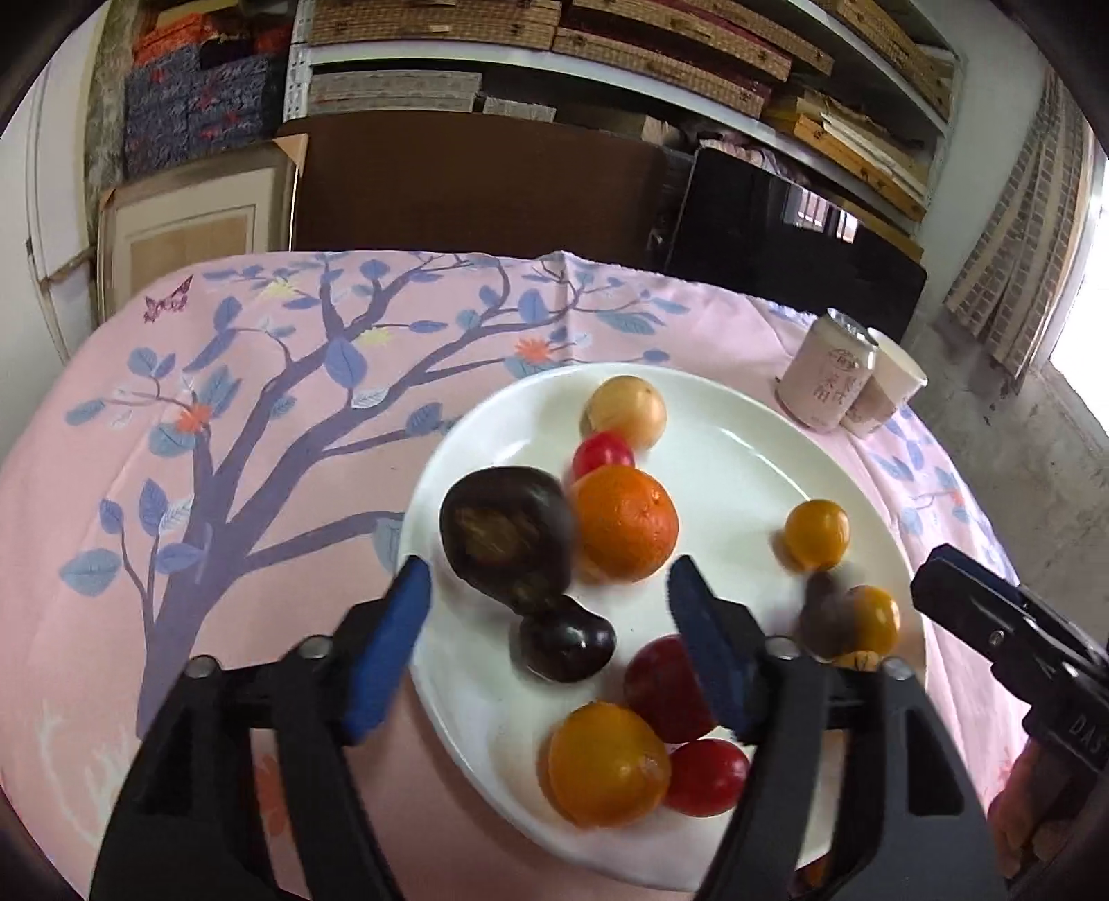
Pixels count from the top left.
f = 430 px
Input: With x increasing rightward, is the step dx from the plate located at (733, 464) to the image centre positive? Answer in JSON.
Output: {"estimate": "no"}
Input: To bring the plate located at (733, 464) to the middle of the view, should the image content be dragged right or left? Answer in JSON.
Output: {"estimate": "left"}
